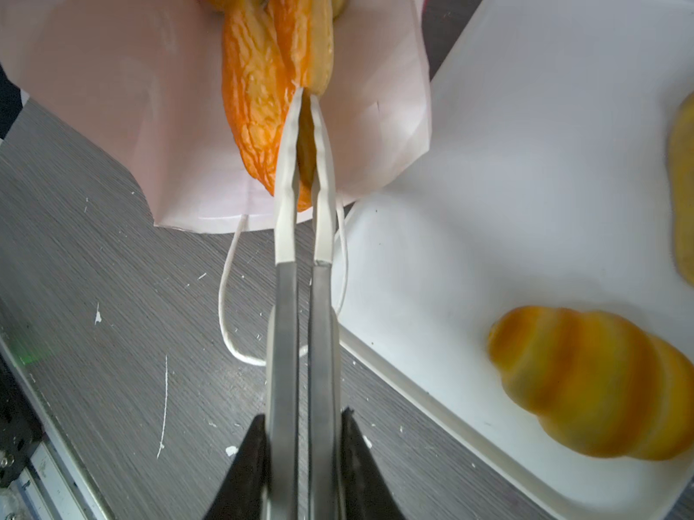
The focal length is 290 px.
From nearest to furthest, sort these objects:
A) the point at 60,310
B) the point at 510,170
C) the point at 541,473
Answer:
the point at 541,473 < the point at 510,170 < the point at 60,310

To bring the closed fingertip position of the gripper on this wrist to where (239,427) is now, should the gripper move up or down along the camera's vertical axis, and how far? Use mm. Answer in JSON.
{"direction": "down", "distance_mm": 75}

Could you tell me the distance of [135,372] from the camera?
0.247 metres

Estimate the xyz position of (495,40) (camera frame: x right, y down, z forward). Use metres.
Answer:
(0.109, -0.155, 0.242)

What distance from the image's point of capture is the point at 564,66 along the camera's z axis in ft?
0.756

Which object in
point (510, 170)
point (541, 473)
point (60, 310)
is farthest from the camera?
point (60, 310)

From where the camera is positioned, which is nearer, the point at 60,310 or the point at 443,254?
the point at 443,254

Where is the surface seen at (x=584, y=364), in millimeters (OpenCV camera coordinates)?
(112, 47, 159)

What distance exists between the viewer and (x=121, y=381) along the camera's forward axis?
24.8 centimetres

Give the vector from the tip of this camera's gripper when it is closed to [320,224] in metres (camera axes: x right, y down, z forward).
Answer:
(0.005, -0.063, 0.015)

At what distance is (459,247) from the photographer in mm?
219

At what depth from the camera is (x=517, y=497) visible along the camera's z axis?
7.49 inches

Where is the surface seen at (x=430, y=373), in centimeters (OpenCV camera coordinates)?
(5.4, 7.2, 20.8)

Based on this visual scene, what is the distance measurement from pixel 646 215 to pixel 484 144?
0.325 ft

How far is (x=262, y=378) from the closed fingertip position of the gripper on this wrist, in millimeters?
150

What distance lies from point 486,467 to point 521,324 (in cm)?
8.8

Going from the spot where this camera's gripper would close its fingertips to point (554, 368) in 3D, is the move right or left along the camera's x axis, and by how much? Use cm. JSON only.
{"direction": "right", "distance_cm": 11.8}

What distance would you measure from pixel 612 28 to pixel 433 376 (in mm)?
253

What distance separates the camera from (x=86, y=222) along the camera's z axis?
290 mm

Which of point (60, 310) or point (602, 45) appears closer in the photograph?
point (602, 45)

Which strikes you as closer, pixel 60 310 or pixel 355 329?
pixel 355 329

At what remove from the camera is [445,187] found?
228 mm

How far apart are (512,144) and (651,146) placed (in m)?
0.074

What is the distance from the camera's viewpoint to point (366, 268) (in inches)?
8.94

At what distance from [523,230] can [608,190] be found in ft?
0.171

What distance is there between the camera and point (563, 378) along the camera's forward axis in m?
0.161

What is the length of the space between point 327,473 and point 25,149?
537 millimetres
